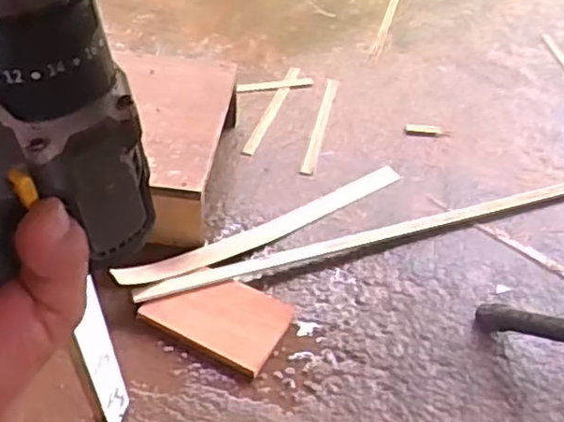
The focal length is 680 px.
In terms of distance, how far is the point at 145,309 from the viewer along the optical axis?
3.281ft

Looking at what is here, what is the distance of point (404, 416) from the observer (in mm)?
915

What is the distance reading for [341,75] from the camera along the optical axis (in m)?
1.479

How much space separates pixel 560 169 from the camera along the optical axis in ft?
4.151

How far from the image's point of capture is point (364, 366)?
969 millimetres

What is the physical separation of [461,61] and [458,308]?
0.702 metres

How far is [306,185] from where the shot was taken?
1.236 metres

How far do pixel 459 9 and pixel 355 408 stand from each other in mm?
1151

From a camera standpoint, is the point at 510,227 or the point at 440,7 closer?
the point at 510,227

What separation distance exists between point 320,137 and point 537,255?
1.481 feet

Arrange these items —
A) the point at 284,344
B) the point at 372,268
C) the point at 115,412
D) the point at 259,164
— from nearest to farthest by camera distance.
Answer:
the point at 115,412 → the point at 284,344 → the point at 372,268 → the point at 259,164

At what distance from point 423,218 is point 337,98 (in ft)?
1.181

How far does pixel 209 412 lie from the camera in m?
0.905

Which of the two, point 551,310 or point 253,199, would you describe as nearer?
point 551,310

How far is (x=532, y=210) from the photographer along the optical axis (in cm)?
118.2

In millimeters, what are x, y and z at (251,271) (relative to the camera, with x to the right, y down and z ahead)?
(-49, 95, 1074)

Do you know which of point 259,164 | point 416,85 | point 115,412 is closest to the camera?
point 115,412

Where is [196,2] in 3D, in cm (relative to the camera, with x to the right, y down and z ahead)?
(-21.1, -51.9, 165.6)

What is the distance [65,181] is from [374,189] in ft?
3.289

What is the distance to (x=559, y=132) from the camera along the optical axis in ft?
4.369

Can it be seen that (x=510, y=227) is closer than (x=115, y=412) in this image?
No

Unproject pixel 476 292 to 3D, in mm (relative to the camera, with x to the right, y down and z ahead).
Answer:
(294, 123, 1043)

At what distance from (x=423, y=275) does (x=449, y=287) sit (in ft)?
0.145
